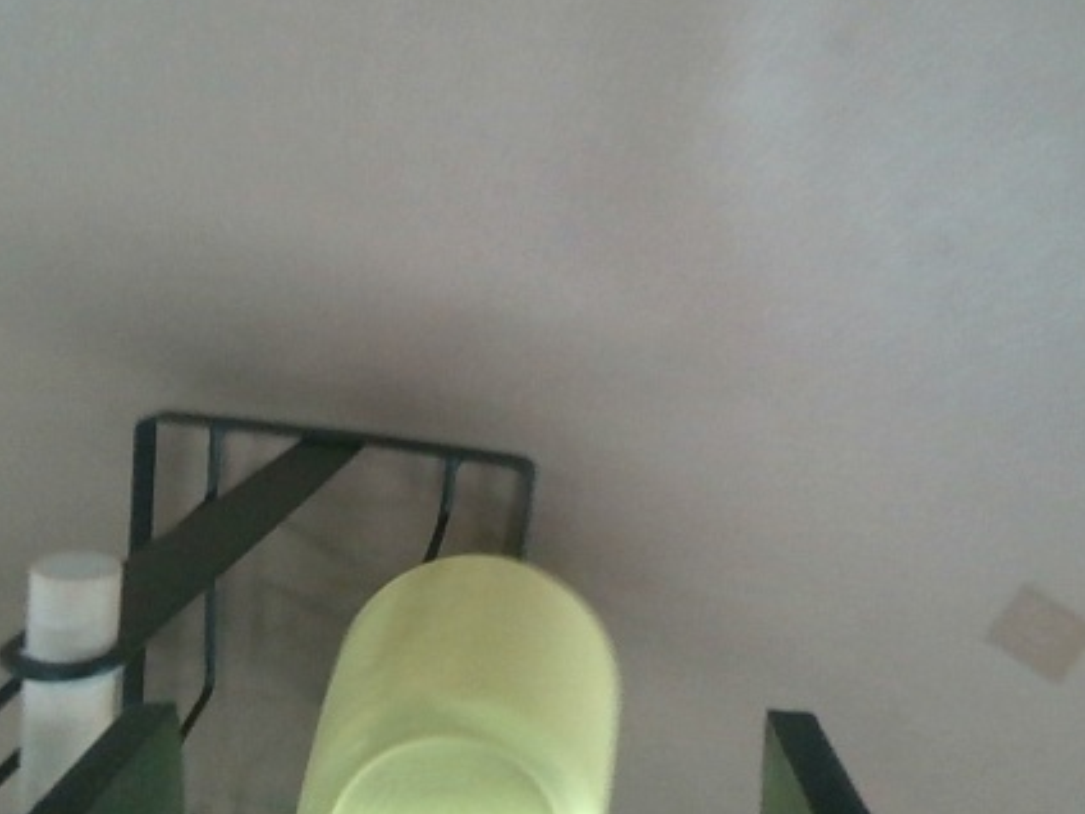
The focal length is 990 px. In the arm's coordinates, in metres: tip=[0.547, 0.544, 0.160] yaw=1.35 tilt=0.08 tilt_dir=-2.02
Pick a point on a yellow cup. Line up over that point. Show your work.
Yellow cup: pixel (461, 766)
Going straight down, the gripper lands at: (526, 589)
Gap right in the picture ≈ -0.008 m
Gap up in the picture ≈ -0.018 m
Picture right, in the arm's axes = (cos(yaw), sin(yaw)) = (cos(1.35), sin(1.35)) = (0.219, 0.976)
Picture up, in the arm's axes = (-sin(yaw), cos(yaw)) = (-0.976, 0.219)
Move = gap right × picture right + gap up × picture up = -0.008 × (0.219, 0.976) + (-0.018) × (-0.976, 0.219) = (0.016, -0.012) m
Target = tip + move = (0.547, 0.544) + (0.016, -0.012) = (0.563, 0.532) m
Distance to move = √(0.016² + (-0.012)²) = 0.02000 m
Lined up before moving (within 0.02 m)? 0.02000 ≥ 0.02, so no
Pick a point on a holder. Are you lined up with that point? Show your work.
Holder: pixel (275, 497)
Going straight down, the gripper lands at: (526, 589)
Gap right in the picture ≈ -0.075 m
Gap up in the picture ≈ 0.014 m
Picture right, in the arm's axes = (cos(yaw), sin(yaw)) = (cos(1.35), sin(1.35)) = (0.219, 0.976)
Picture up, in the arm's axes = (-sin(yaw), cos(yaw)) = (-0.976, 0.219)
Move = gap right × picture right + gap up × picture up = -0.075 × (0.219, 0.976) + 0.014 × (-0.976, 0.219) = (-0.030, -0.070) m
Target = tip + move = (0.547, 0.544) + (-0.030, -0.070) = (0.517, 0.474) m
Distance to move = √((-0.030)² + (-0.070)²) = 0.076 m
Lined up (within 0.02 m)? 0.076 ≥ 0.02, so no
